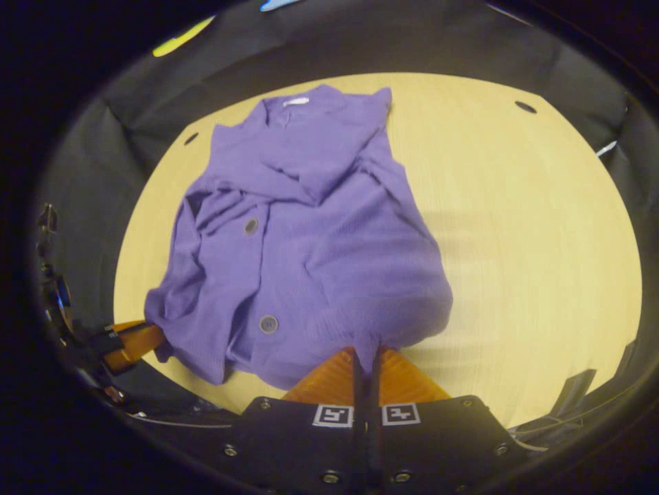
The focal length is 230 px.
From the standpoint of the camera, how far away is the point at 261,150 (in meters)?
0.319

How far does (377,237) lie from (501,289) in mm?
146

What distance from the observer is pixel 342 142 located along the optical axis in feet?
0.895

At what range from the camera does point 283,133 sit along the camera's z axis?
33.4 centimetres

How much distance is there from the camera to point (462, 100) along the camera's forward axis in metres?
0.275

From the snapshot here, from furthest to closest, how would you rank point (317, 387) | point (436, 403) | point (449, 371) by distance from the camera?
1. point (449, 371)
2. point (317, 387)
3. point (436, 403)

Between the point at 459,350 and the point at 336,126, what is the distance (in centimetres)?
37.1

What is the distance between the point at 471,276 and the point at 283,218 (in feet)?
0.742

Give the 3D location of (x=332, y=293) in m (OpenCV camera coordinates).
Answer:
(0.002, 0.050, 0.204)

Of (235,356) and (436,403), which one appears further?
(235,356)

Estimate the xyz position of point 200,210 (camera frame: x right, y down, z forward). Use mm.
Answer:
(-205, -65, 297)

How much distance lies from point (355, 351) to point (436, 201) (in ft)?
0.650

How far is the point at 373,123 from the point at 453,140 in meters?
0.122

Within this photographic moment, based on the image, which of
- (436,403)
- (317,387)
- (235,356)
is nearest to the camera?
(436,403)

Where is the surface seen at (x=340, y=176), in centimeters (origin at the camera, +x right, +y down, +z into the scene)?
(1.1, -9.7, 25.2)

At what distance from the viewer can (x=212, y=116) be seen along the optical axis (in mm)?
557

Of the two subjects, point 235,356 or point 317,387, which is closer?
point 317,387

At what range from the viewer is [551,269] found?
0.152 metres

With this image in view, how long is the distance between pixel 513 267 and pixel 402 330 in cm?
14.5

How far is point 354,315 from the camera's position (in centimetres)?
17.8

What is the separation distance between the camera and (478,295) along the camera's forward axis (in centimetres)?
17.7

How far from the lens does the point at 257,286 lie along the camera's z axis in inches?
9.24

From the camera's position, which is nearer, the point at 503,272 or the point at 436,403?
the point at 436,403
